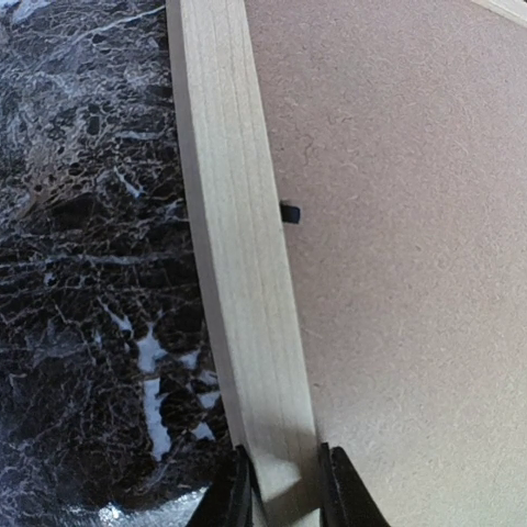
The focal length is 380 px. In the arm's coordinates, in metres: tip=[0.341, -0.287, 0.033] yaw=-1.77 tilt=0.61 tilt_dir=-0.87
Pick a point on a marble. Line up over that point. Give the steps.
Marble: at (80, 408)
Where the gripper would land: (286, 464)
Error right in the image ≈ -0.055 m
Error up in the image ≈ 0.014 m
Image right, in the arm's axes = (cos(yaw), sin(yaw)) = (cos(-1.77), sin(-1.77)) = (-0.198, -0.980)
Image up, in the arm's axes = (-sin(yaw), cos(yaw)) = (0.980, -0.198)
Move = error right · image right + error up · image up = -0.055 · (-0.198, -0.980) + 0.014 · (0.980, -0.198) = (0.025, 0.051) m
New position = tip + move = (0.341, -0.287) + (0.025, 0.051) = (0.366, -0.236) m
Distance to move = √(0.025² + 0.051²) = 0.057 m
Lined up already (within 0.02 m)? 0.057 ≥ 0.02, so no
